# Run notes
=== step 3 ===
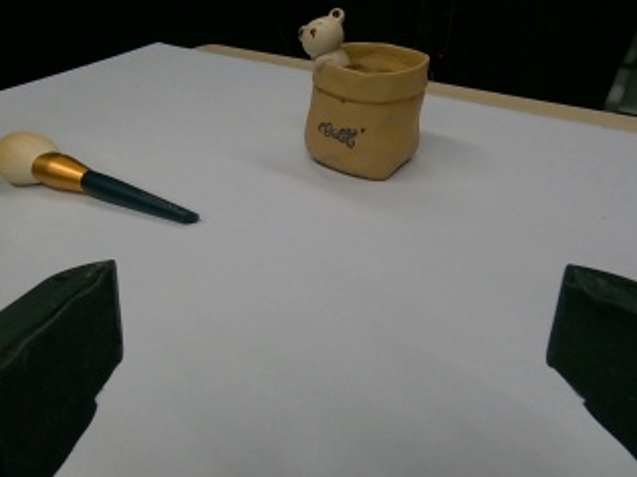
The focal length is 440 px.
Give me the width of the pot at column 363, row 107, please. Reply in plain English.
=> 8 cm wide.
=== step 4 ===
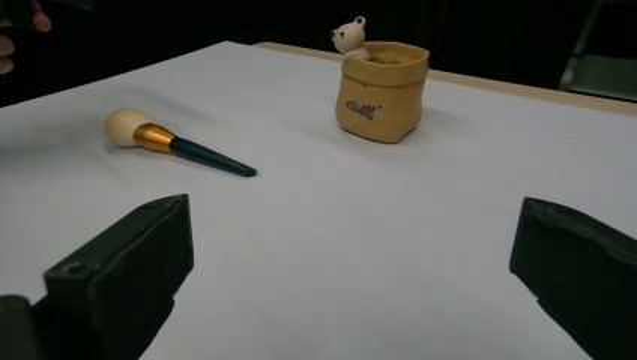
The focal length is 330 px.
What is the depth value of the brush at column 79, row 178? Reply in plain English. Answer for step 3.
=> Depth: 32 cm.
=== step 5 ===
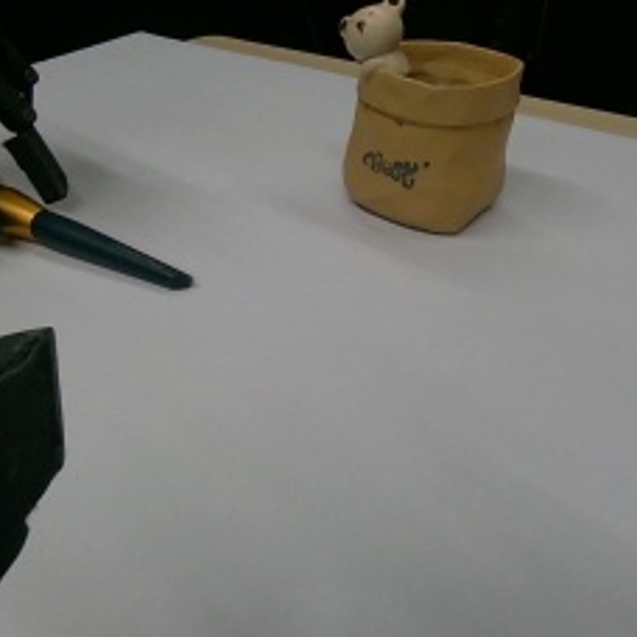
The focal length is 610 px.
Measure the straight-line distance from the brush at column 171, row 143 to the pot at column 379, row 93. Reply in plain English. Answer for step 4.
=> Just about 20 cm.
